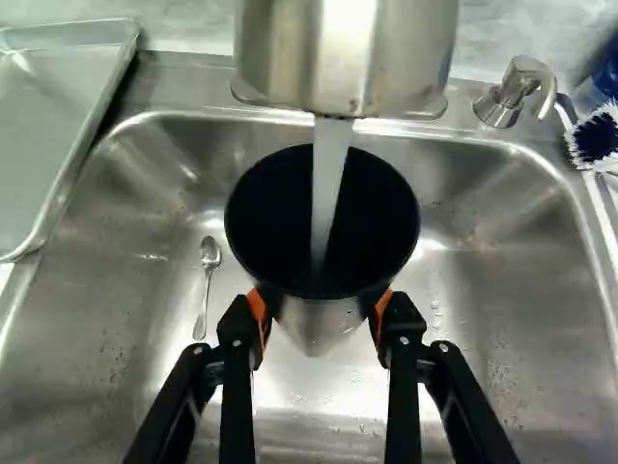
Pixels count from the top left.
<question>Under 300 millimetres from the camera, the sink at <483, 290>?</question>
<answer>no</answer>
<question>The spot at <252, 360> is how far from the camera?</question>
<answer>127 millimetres</answer>
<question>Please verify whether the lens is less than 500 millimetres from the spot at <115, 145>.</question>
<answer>yes</answer>
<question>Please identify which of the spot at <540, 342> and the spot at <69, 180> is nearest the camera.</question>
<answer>the spot at <69, 180></answer>
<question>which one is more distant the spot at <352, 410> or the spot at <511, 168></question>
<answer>the spot at <352, 410></answer>
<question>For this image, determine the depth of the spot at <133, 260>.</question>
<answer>310 millimetres</answer>
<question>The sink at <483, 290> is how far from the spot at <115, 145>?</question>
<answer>542 millimetres</answer>
